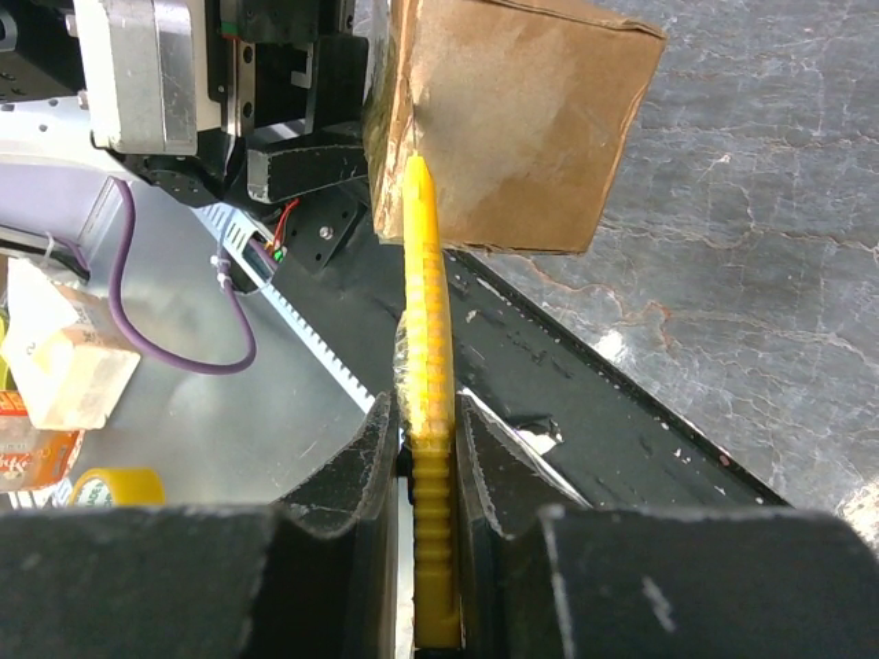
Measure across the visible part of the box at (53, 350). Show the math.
Actual size ≈ 13.6 cm
Edge pixels: (26, 404), (84, 292)
Size in the image = sqrt((84 - 26)^2 + (404 - 292)^2) = 126 px
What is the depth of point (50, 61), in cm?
25.3
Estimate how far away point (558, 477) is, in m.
0.306
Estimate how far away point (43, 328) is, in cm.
51.0
